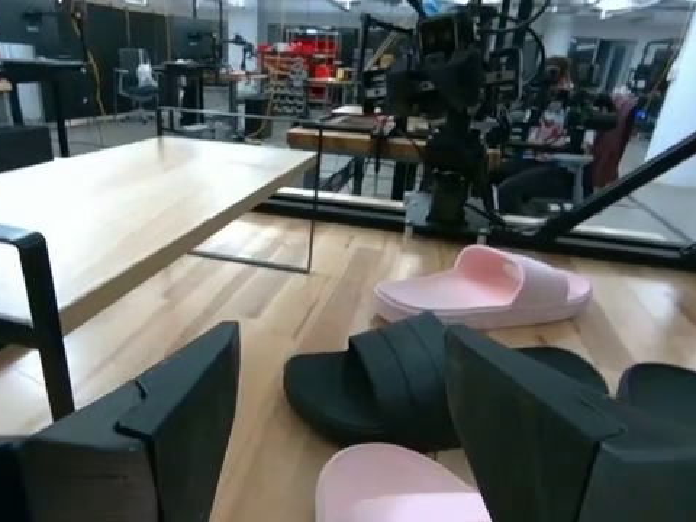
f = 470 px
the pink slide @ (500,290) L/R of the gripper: right
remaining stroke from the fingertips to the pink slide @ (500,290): 35.6 cm
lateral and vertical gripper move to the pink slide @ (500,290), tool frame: right by 19.2 cm; down by 13.7 cm
